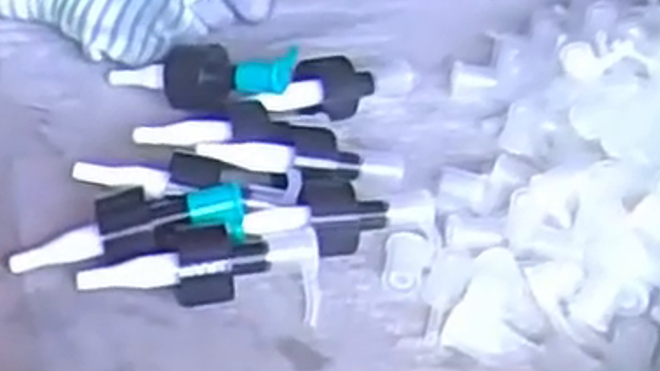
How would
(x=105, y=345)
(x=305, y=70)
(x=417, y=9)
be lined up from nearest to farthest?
(x=105, y=345) → (x=305, y=70) → (x=417, y=9)

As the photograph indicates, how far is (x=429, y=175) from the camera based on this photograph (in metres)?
0.51

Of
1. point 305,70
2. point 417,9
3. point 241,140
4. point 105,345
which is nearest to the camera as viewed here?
point 105,345

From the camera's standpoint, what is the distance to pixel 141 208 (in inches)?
17.53

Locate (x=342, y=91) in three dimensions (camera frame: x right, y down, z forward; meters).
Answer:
(0.006, -0.044, 0.539)

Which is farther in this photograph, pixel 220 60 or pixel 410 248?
pixel 220 60

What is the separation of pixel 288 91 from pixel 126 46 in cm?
8.2

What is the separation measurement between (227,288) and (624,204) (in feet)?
0.54

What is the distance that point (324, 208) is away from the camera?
0.46m

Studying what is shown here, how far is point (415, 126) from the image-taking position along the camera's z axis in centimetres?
54.5

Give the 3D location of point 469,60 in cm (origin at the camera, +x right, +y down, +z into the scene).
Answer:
(7.0, -6.3, 58.4)

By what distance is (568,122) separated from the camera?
51.7cm

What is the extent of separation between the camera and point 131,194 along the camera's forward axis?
0.45 m

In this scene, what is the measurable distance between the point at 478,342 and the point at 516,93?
0.16 meters

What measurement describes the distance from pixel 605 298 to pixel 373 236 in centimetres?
9.3

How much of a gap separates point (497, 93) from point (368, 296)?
151 mm

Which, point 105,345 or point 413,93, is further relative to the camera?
point 413,93

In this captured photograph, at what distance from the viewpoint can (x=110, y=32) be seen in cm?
53.7

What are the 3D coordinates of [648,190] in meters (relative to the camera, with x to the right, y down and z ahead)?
(0.129, 0.002, 0.471)

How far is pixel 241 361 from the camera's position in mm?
417

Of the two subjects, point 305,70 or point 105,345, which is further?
point 305,70

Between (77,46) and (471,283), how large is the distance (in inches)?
8.88

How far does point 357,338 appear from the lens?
17.26 inches
